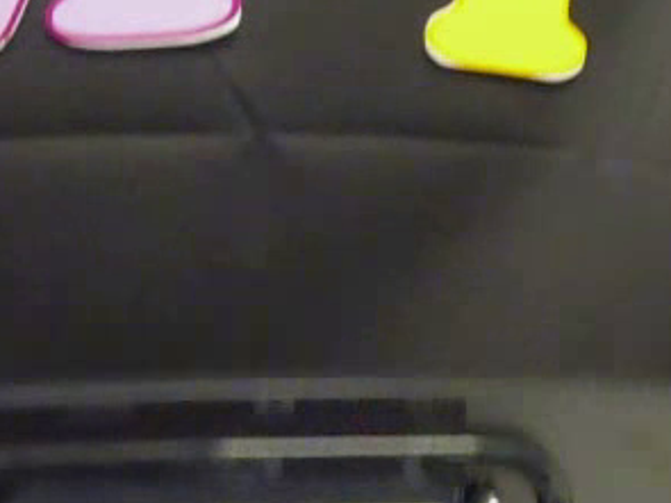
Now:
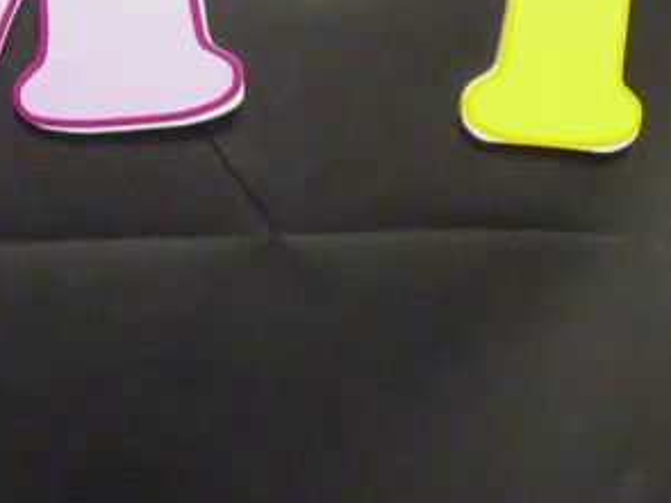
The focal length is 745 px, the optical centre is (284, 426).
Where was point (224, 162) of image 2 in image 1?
[223, 74]
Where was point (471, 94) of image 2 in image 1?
[434, 26]
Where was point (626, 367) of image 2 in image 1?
[578, 269]
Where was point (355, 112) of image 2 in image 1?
[336, 37]
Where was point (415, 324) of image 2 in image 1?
[386, 220]
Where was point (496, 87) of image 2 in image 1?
[456, 21]
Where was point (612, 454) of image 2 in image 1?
[569, 351]
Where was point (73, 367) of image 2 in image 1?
[85, 251]
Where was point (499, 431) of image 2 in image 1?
[463, 322]
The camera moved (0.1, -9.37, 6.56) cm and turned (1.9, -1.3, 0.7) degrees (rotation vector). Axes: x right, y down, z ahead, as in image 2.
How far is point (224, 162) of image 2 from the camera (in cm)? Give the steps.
In image 1: (223, 74)
Lens distortion: too large to triangulate
Depth ~ 46.4 cm
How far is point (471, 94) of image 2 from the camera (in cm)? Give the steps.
In image 1: (434, 26)
Lens distortion: too large to triangulate
Depth ~ 45.5 cm
